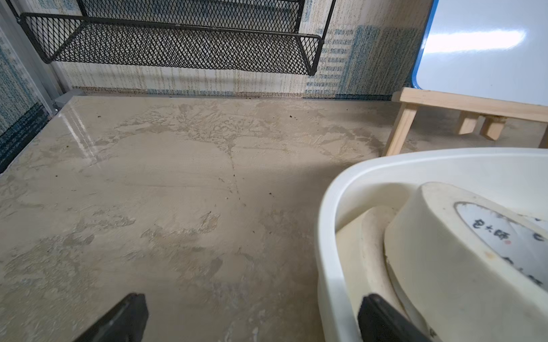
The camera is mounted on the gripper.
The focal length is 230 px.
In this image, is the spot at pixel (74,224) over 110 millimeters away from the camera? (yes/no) yes
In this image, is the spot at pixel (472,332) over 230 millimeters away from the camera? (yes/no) no
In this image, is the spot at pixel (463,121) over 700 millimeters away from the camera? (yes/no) no
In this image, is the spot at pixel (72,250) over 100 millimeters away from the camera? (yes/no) yes
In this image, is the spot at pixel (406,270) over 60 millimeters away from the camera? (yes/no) yes
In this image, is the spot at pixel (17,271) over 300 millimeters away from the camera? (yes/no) no
